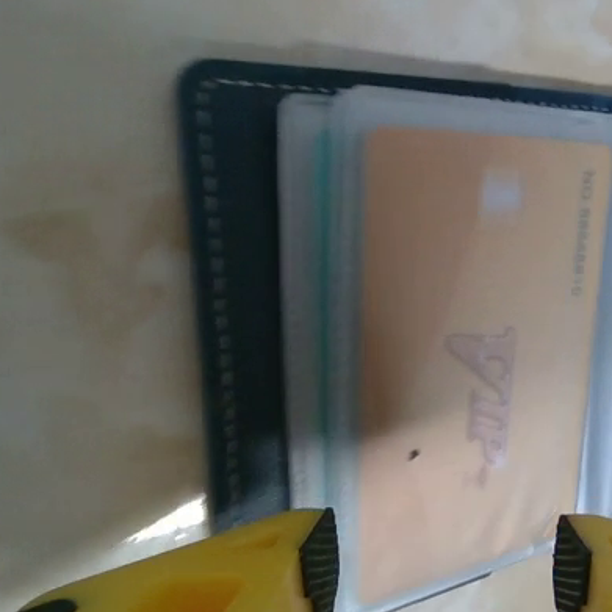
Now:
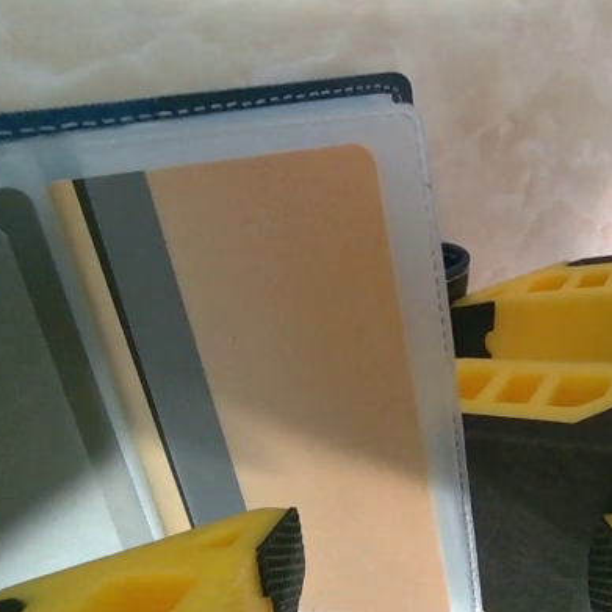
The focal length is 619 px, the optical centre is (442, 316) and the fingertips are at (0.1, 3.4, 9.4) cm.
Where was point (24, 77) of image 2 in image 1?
[594, 44]
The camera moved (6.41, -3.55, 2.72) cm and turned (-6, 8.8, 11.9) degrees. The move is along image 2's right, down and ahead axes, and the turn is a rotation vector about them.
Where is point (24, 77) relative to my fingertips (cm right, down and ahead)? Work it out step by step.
In image 1: (594, 44)
Lens distortion: small
Without the rotation = (594, 44) rotated by (6, -8.8, -11.9) degrees = (435, -48)
Shift in x = 435 - 24 = 411 px
Pixels from centre = 435 - 442 = -7 px
Depth = (focal length * move right - pixels from centre * move ahead) / shift = (619 * 6.41 - (-7) * 2.72) / 411 = (3967.79 - (-19.04)) / 411 = 3986.83 / 411 = 9.7 cm
Right of the camera ≈ -6.7 cm
Down from the camera ≈ -3.8 cm
From the fingertips = (right, down, depth) - fingertips = (-6.7, -3.8, 9.7) - (0.1, 3.4, 9.4) = (-6.8, -7.2, 0.3) cm
Between the fingers? no
